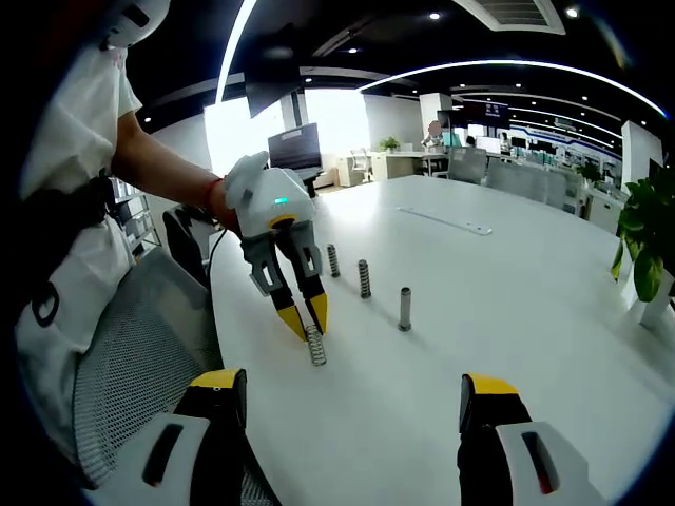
- At what distance from the camera does the spot at pixel column 324, row 447 appear? Use a full sentence.
- The spot at pixel column 324, row 447 lies at roughly 153 mm from the camera.
- Depth estimate for the spot at pixel column 297, row 255, please. Use a full sentence.
- The spot at pixel column 297, row 255 is at a depth of 247 mm.
- Where along the depth axis is the spot at pixel column 262, row 102, counting from the camera? Use a full sentence.
- The image puts the spot at pixel column 262, row 102 at a depth of 862 mm.
- Tell me the distance between the camera and the spot at pixel column 397, row 150. Use a full sentence.
- By my estimate, the spot at pixel column 397, row 150 is 4125 mm from the camera.
- need distance the spot at pixel column 486, row 295 to the spot at pixel column 324, row 447
Use a full sentence.
- A straight line from the spot at pixel column 486, row 295 to the spot at pixel column 324, row 447 would be 295 mm long.
- What's the distance from my viewpoint to the spot at pixel column 262, row 180? Use a full sentence.
- The spot at pixel column 262, row 180 has a depth from the camera of 179 mm.
- Need to know the nearer one: the spot at pixel column 437, row 429 or the spot at pixel column 486, row 295. Use a full sentence.
- Of the two, the spot at pixel column 437, row 429 and the spot at pixel column 486, row 295, the one nearest the camera is the spot at pixel column 437, row 429.
